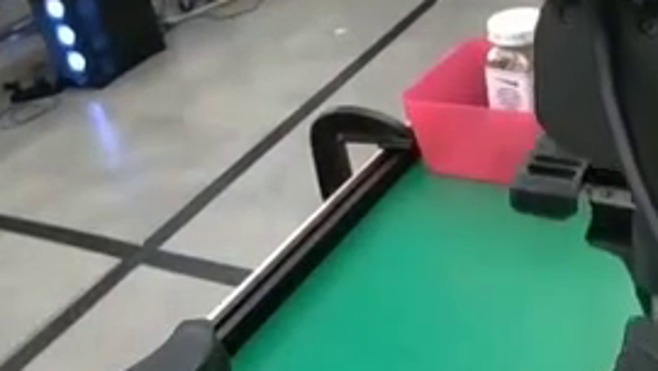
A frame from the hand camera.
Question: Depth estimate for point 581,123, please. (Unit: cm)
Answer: 25.0 cm

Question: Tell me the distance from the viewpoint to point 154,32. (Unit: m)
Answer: 3.983 m

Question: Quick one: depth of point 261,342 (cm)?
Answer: 52.4 cm

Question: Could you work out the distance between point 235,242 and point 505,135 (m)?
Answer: 1.788 m

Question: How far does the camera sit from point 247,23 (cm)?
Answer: 419.2 cm

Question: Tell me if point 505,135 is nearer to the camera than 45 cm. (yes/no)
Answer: no

